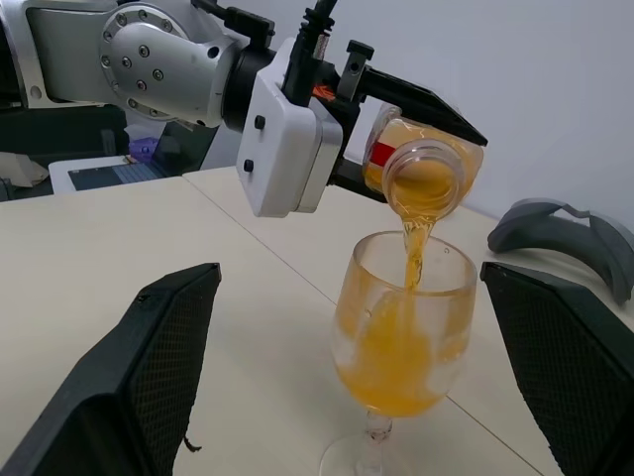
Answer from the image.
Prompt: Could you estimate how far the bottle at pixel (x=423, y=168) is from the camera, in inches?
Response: 7.0 in

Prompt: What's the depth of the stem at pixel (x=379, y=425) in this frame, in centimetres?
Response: 23.1 cm

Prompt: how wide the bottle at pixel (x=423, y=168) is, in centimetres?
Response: 5.4 cm

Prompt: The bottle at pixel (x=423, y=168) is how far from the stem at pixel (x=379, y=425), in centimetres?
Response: 15.3 cm

